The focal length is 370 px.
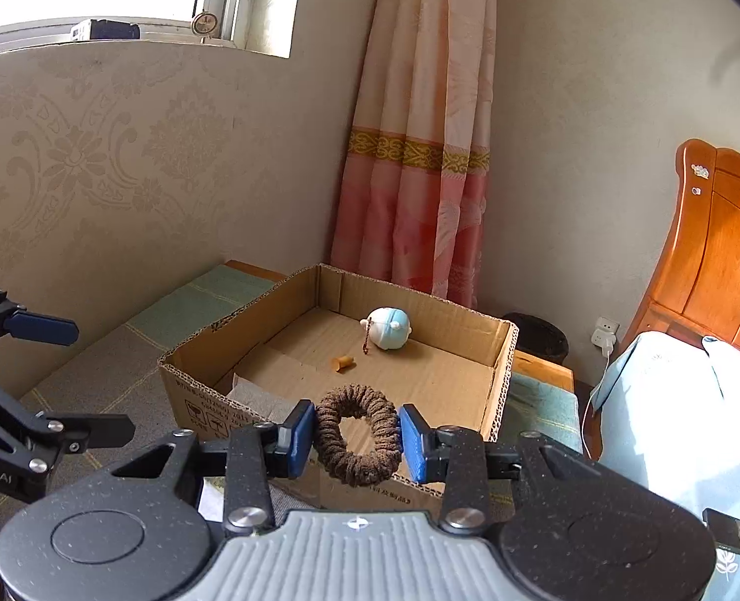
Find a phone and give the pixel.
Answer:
(726, 530)

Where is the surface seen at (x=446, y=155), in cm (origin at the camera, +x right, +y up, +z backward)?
(17.0, 32.5, -76.6)

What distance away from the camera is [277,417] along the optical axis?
0.280m

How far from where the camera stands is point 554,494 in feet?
0.203

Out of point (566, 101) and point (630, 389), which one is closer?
point (630, 389)

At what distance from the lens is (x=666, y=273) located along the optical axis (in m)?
0.788

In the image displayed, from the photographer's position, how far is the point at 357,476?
12.6 cm

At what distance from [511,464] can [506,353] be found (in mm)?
278

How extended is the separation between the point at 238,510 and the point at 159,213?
1.571 feet

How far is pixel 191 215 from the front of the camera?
1.602ft

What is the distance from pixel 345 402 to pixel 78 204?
15.17 inches

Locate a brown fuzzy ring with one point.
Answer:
(331,421)

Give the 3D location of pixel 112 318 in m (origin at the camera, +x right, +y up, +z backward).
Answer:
(-0.337, -0.018, -0.398)

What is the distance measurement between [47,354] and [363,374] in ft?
1.242

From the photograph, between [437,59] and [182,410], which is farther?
[437,59]

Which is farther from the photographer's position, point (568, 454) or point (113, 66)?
point (113, 66)

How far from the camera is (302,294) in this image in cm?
43.5

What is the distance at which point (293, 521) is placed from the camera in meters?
0.057

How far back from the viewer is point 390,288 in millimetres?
425
